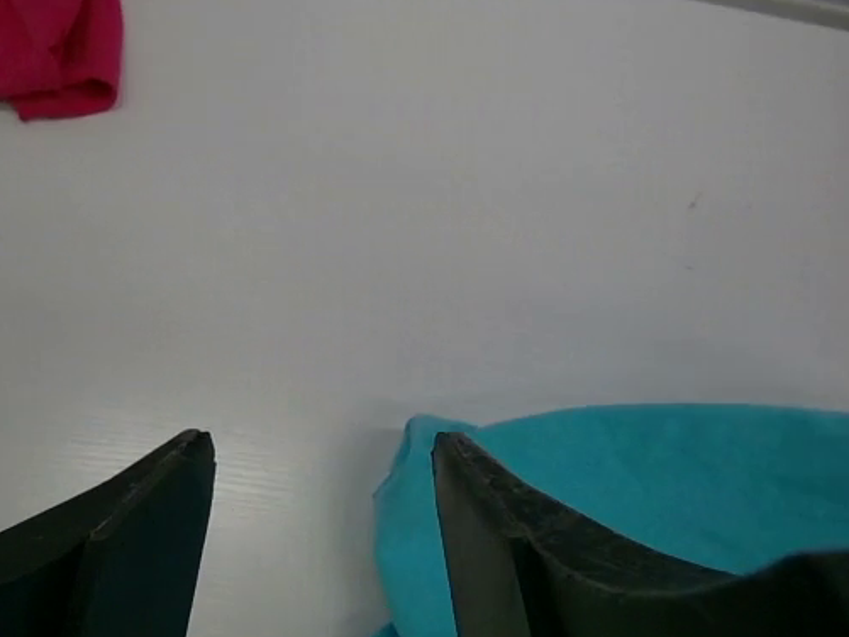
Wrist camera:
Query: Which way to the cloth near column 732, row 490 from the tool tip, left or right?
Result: right
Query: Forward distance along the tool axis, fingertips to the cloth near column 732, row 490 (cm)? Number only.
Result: 10.9
